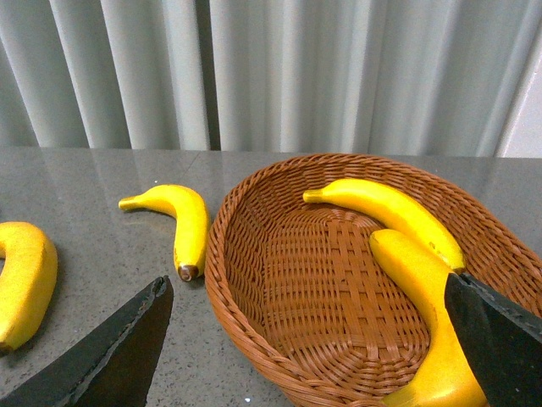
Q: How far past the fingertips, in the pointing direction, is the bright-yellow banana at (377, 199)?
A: About 26.3cm
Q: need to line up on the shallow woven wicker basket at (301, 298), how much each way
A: 1.8cm right, then 14.7cm down
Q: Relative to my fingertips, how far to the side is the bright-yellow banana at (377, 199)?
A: 11.2cm right
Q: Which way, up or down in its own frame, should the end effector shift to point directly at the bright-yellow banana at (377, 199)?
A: Down
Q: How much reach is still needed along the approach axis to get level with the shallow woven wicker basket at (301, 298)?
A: About 14.0cm
